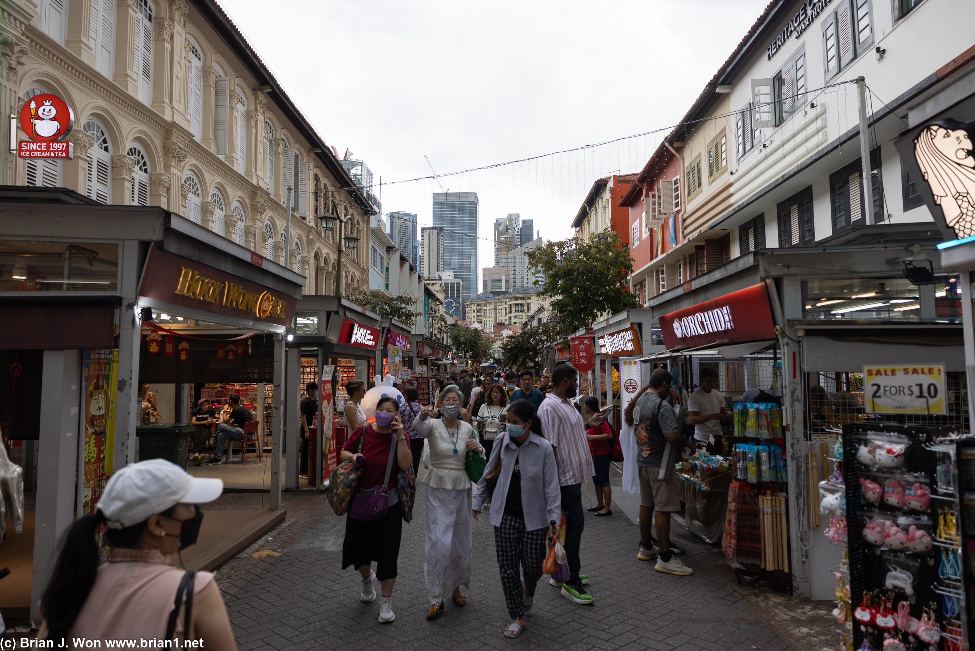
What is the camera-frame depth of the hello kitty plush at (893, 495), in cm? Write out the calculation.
Edge pixels: (893, 478), (893, 507)
True span across the view ≈ 17.4 cm
Span in pixels = 507 − 478 = 29 px
Focal length ≈ 600 px
Distance = focal length × true span ÷ span in pixels = 600 × 17.4 ÷ 29 = 360.0 cm
